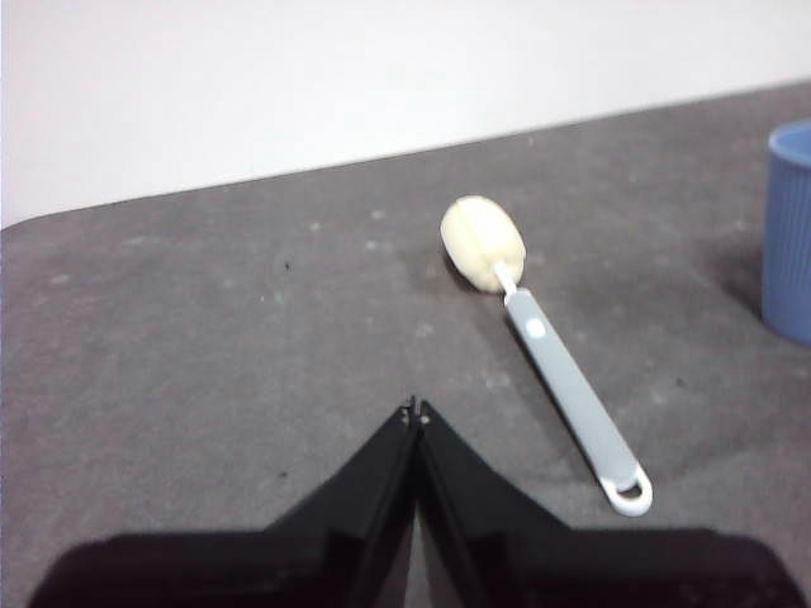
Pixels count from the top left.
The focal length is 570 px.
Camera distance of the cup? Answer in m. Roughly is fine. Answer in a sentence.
In this image, the depth of the cup is roughly 0.32 metres.
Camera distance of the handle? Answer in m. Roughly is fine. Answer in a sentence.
In this image, the depth of the handle is roughly 0.26 metres.
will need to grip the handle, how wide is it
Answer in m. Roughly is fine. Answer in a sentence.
From the image, the width of the handle is estimated at 0.02 metres.
